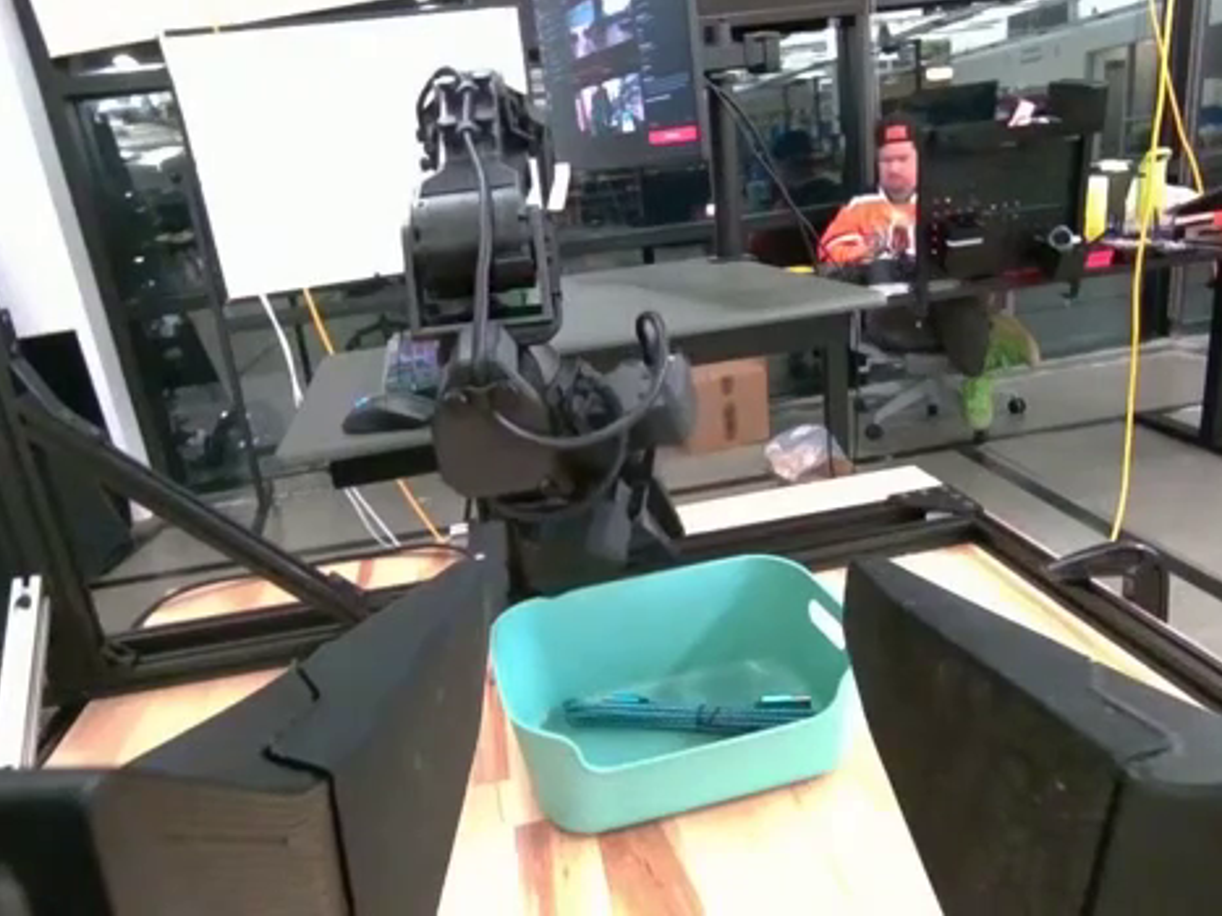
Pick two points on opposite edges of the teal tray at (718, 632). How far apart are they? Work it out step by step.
Real size ≈ 13.5 cm
Edges: (651, 573), (703, 805)
Size in pixels = √((703 - 651)² + (805 - 573)²) = 238 px
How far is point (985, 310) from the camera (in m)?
2.835
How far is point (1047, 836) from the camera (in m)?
0.066
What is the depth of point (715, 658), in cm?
54.0
